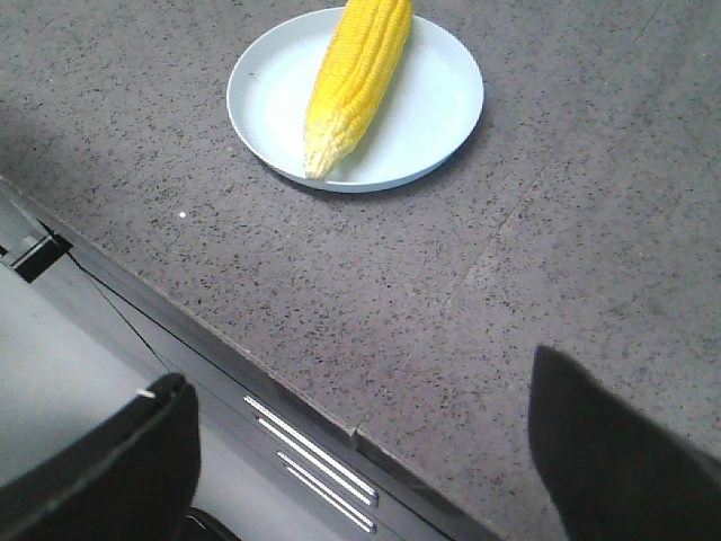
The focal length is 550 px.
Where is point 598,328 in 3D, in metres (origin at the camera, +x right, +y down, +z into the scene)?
(0.139, 0.041, 0.320)

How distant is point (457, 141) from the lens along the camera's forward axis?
1.221ft

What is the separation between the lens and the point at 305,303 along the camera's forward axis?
331 mm

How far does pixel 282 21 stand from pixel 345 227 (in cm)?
22.1

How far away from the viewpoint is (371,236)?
0.357 metres

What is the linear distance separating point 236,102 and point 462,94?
165mm

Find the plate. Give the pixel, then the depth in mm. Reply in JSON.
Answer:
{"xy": [427, 112], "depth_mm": 410}

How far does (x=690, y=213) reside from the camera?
36.1cm

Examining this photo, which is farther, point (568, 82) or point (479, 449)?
point (568, 82)

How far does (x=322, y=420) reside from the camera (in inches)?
12.10

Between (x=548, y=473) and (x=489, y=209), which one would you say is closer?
(x=548, y=473)

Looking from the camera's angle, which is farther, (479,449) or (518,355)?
(518,355)

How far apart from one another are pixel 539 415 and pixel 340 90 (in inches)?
11.25

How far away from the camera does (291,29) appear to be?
1.450 feet

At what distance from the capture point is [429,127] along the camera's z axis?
0.400 meters

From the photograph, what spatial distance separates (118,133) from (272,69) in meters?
0.124

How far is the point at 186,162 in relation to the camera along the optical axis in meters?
0.393

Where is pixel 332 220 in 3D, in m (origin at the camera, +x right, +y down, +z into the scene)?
(-0.016, -0.024, 0.364)
